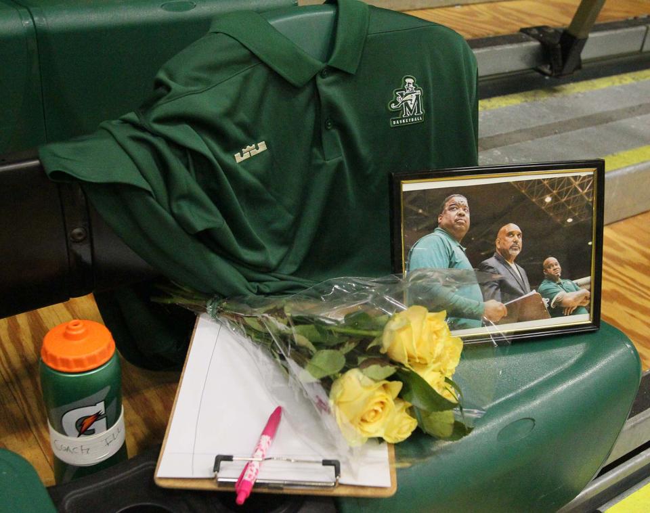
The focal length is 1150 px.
I'm curious how long the metal clipboard clip is.
Answer:
roughly 12.4 cm
Tell me how wide the framed photograph is.
Answer:
roughly 25.6 cm
What's farther from the viewpoint: the framed photograph or the plastic water bottle?
Answer:
the framed photograph
What's the minimum gripper opening that fits around the plastic water bottle?
Answer:
roughly 7.8 cm
Could you estimate how far the clipboard at column 202, row 451 is from the camera?
Answer:
roughly 115.5 cm
I'm wondering how far the framed photograph at column 502, row 245 is from the plastic water bottle at column 82, row 398.
Answer:
roughly 54.1 cm
Does the clear plastic wrap fit in 10 cm of space side to side? Yes or no?
Answer:
no
